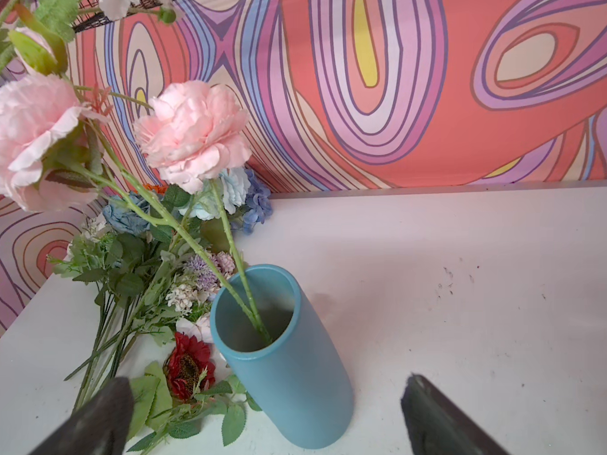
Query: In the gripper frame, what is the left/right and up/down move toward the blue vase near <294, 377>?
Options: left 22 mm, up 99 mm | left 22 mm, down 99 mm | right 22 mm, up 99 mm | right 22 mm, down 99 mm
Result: right 22 mm, down 99 mm
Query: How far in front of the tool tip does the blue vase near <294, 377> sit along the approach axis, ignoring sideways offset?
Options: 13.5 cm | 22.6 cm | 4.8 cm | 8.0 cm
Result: 8.0 cm
